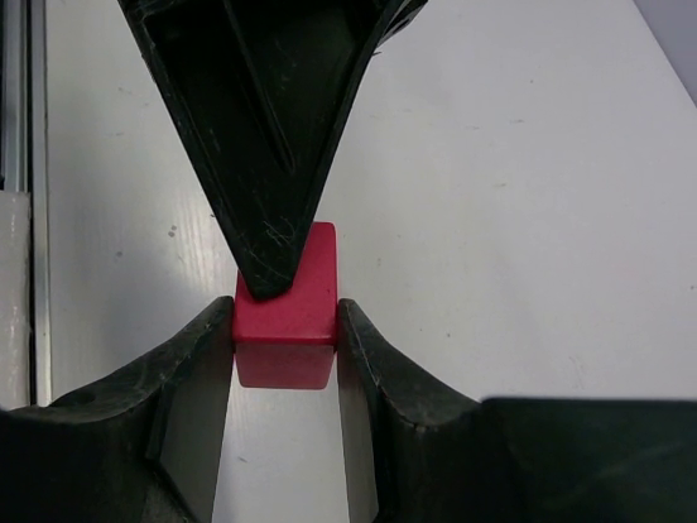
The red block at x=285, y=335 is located 1.4cm from the end effector's fingertips.
